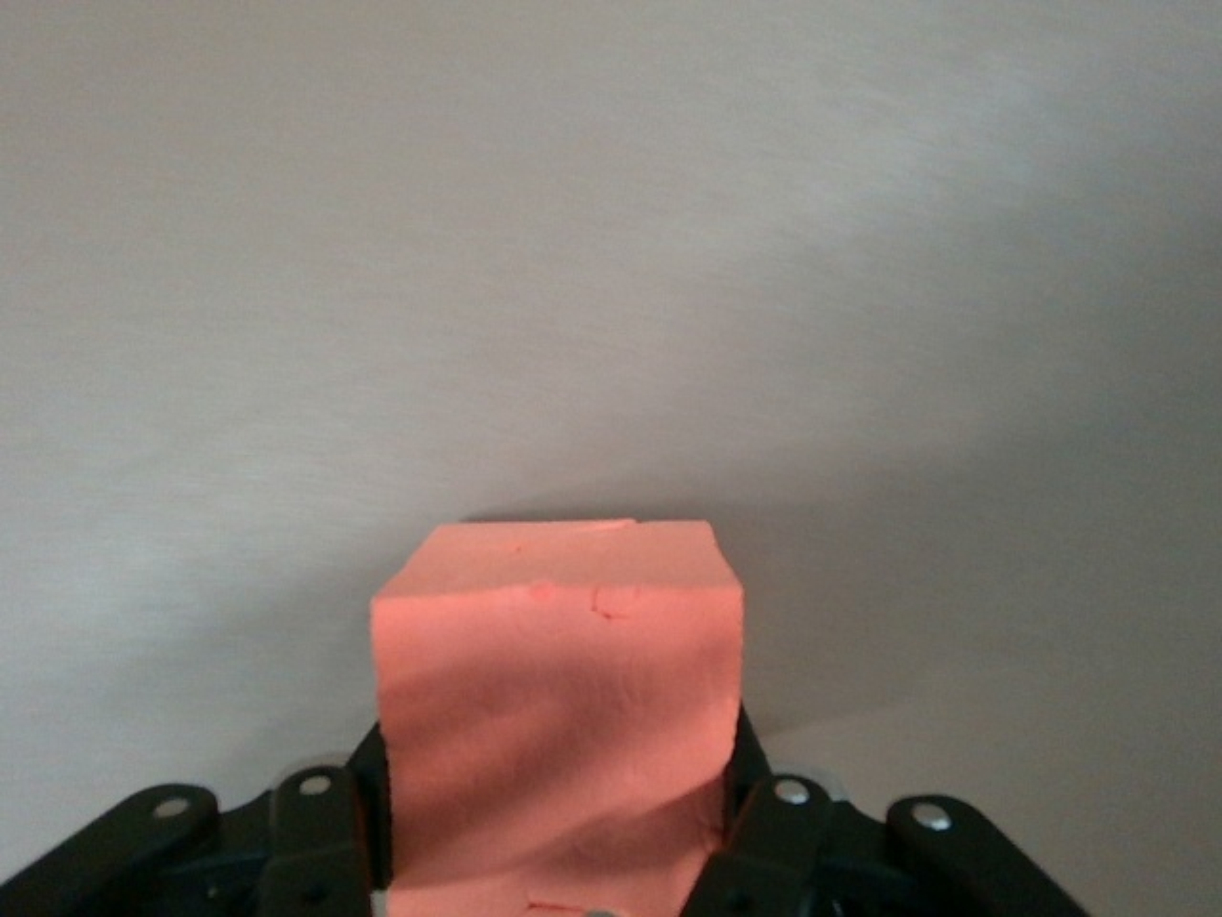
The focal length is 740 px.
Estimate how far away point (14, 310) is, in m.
0.177
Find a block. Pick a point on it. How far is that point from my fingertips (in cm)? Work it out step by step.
Where the fingertips would meet: at (570, 746), depth ≈ 16.4 cm
Block: at (558, 660), depth ≈ 11.7 cm
Ahead = object depth − fingertip depth = 11.7 − 16.4 = -4.7 cm
Right of the fingertips ≈ 0.1 cm
Down from the fingertips ≈ -3.2 cm
Total distance = √(ahead² + right² + down²) = √((-4.7)² + 0.1² + (-3.2)²) = 5.7 cm
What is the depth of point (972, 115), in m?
0.162
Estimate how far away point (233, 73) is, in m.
0.169
